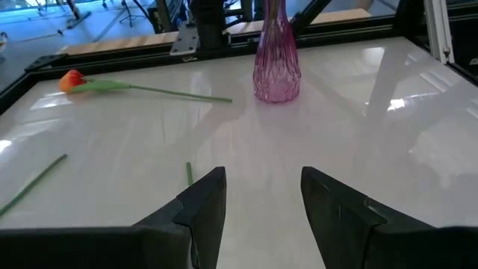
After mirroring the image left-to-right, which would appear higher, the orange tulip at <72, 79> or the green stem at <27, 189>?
the orange tulip
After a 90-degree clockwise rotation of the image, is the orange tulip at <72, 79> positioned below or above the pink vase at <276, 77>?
above
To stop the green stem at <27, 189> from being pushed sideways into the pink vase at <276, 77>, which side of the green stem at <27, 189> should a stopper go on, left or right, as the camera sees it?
right
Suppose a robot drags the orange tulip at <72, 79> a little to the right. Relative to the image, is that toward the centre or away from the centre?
toward the centre
